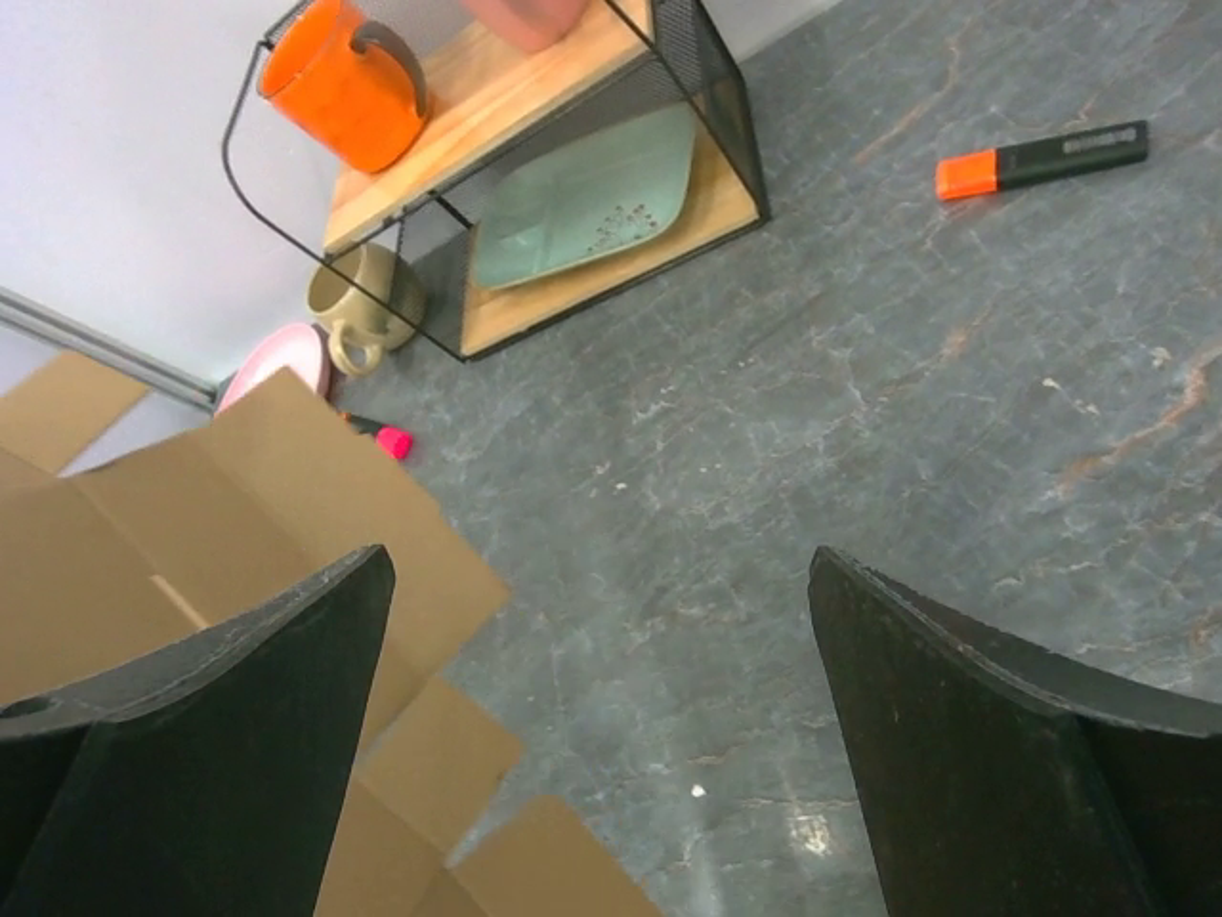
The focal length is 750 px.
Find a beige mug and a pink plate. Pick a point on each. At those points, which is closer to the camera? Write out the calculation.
Beige mug: at (358, 323), depth ≈ 68.6 cm
Pink plate: at (294, 348), depth ≈ 84.2 cm
Comparison: 68.6 < 84.2
Closer to the camera: beige mug
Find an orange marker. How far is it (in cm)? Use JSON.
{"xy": [1104, 148], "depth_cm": 40.2}
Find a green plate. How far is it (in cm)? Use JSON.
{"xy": [604, 191], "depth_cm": 61.2}
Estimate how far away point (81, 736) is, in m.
0.064
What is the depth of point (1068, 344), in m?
0.387
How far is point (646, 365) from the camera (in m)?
0.551
